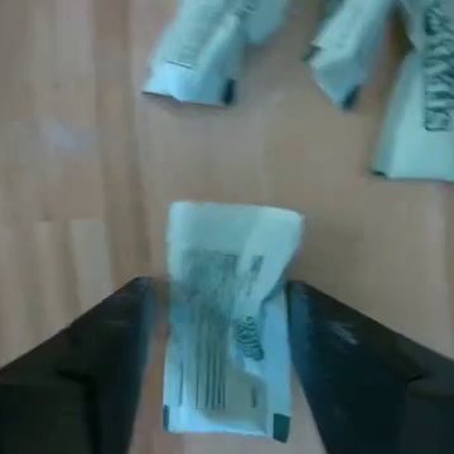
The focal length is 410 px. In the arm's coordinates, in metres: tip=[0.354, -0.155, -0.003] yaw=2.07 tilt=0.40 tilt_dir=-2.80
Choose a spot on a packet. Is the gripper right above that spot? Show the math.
Packet: pixel (231, 241)
Where the gripper would land: (223, 301)
Error right in the picture ≈ 0.001 m
Error up in the picture ≈ 0.016 m
Picture right, in the arm's axes = (cos(yaw), sin(yaw)) = (cos(2.07), sin(2.07)) = (-0.479, 0.878)
Picture up, in the arm's axes = (-sin(yaw), cos(yaw)) = (-0.878, -0.479)
Move = error right × picture right + error up × picture up = 0.001 × (-0.479, 0.878) + 0.016 × (-0.878, -0.479) = (-0.015, -0.007) m
Goal = tip + move = (0.354, -0.155) + (-0.015, -0.007) = (0.339, -0.162) m
Length of the move = √((-0.015)² + (-0.007)²) = 0.017 m
Lined up (within 0.02 m)? 0.017 < 0.02, so yes
